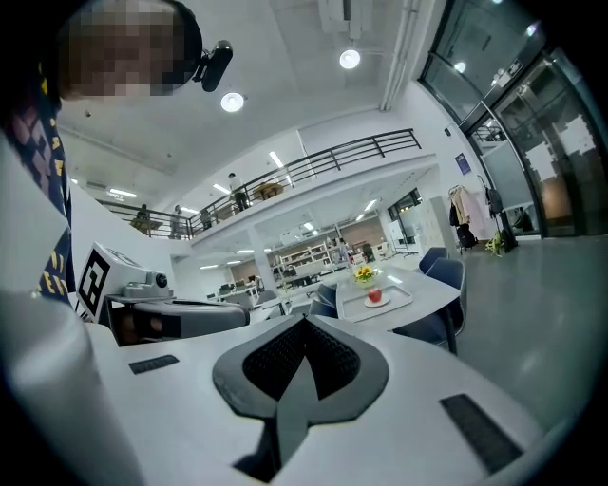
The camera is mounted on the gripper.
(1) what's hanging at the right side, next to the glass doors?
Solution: clothes on a rack
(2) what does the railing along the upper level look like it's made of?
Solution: dark-painted metal
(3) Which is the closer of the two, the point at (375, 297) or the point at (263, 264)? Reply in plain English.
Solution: The point at (375, 297) is in front.
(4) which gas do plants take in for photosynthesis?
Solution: carbon dioxide
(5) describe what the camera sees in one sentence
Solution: A fisheye view from a gripper in a bright two-level office, with tables, dark blue chairs, a railed balcony above and a person with a blurred face close by at upper left.
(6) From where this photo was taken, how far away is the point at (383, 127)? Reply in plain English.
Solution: Looks like 10.7 ft.
